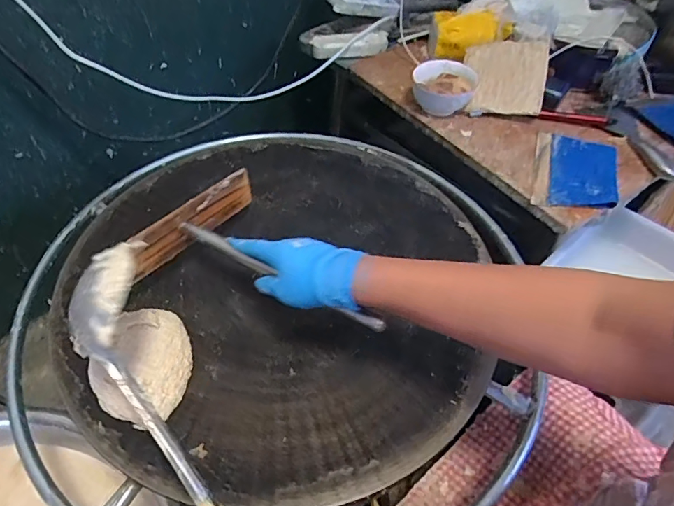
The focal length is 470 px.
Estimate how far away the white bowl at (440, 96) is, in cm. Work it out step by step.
Edges: (411, 87), (476, 87)
Physical size ≈ 12.3 cm
Size in pixels = 476 − 411 = 65 px
Depth = focal length × physical size / size in pixels = 470 × 12.3 / 65 = 88.9 cm
